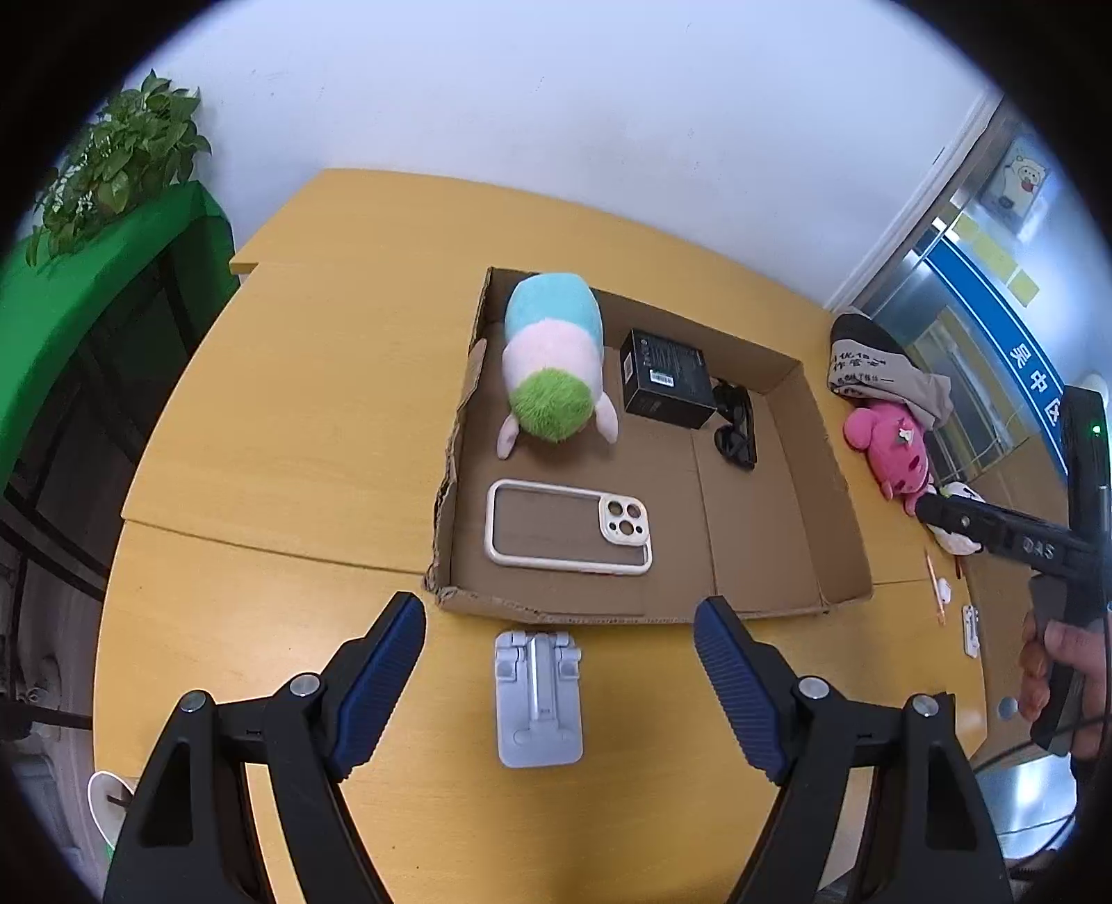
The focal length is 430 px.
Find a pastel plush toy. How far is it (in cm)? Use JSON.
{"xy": [554, 321], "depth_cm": 35.0}
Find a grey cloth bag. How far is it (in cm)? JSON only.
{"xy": [862, 371], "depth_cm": 64.8}
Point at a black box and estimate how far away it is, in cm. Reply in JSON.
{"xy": [666, 381], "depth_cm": 44.9}
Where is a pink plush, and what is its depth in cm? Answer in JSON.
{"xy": [882, 431], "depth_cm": 58.9}
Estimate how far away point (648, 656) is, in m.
0.354
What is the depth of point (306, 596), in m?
0.292
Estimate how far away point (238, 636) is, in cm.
25.6
